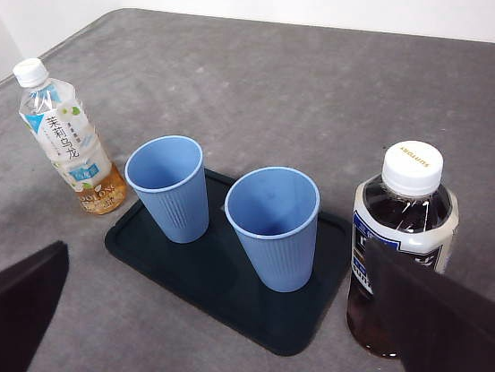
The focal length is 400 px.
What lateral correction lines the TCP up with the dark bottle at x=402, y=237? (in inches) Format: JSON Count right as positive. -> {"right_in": 4.3}
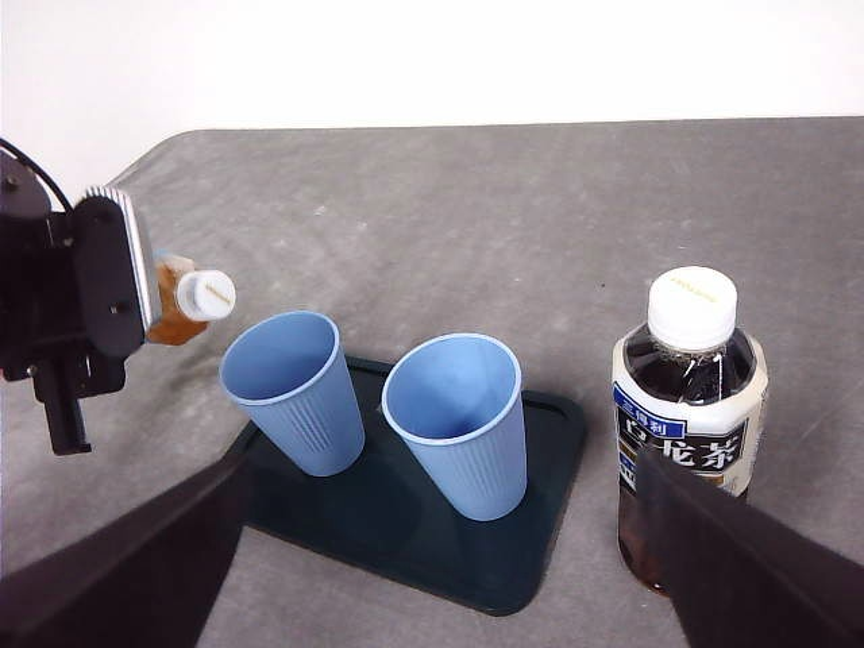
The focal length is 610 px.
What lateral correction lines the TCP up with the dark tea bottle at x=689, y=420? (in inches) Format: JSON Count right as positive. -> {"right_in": 3.7}
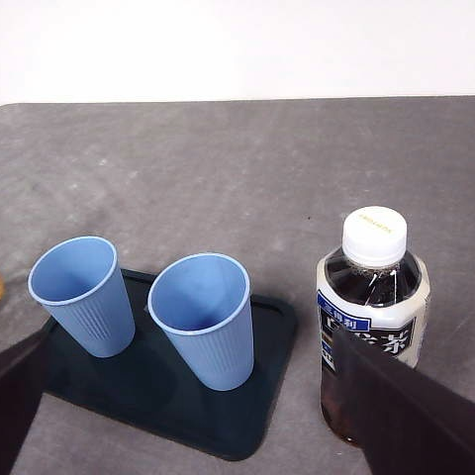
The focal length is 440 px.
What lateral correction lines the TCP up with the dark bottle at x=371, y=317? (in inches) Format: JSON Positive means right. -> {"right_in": 3.7}
